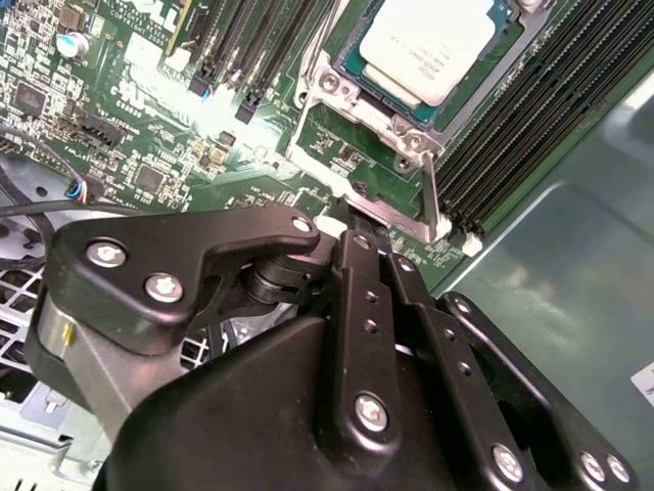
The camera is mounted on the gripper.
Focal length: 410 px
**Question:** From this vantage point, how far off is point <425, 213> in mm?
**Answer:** 191 millimetres.

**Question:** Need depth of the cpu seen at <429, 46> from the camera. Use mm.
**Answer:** 161 millimetres.

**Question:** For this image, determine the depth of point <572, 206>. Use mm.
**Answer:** 179 millimetres.

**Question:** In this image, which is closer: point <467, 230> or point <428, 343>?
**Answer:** Point <428, 343>.

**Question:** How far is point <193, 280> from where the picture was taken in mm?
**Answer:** 76 millimetres.

